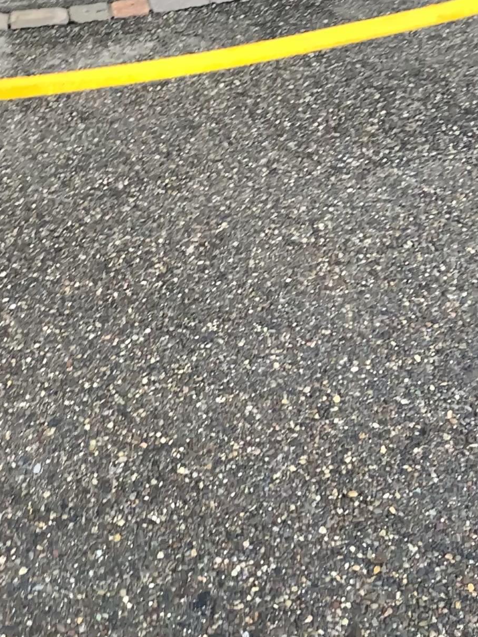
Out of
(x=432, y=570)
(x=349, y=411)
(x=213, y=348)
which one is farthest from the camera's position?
(x=213, y=348)

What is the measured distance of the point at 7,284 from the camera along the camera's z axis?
7.24 feet

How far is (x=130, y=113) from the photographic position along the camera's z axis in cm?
284

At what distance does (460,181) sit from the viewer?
8.34 ft

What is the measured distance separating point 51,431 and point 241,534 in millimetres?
482

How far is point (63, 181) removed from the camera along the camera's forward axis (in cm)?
254

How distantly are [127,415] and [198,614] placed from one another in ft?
1.59

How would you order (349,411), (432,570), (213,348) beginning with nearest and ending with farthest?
(432,570)
(349,411)
(213,348)

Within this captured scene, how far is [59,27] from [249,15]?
2.63ft

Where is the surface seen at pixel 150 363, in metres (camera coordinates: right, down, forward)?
(-0.21, 0.11, 1.99)

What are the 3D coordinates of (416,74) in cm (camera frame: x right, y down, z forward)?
(65, -90, 306)

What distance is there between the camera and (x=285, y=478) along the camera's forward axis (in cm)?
176

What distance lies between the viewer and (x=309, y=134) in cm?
275

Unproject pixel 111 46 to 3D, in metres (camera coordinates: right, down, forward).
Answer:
(-0.51, -1.08, 3.23)

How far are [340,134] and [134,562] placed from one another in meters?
1.64

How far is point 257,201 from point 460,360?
783mm

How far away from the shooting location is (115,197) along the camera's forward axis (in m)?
2.48

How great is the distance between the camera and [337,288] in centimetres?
219

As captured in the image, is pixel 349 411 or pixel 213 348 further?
pixel 213 348

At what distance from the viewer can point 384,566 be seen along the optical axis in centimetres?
162

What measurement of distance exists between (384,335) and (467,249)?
0.43 metres
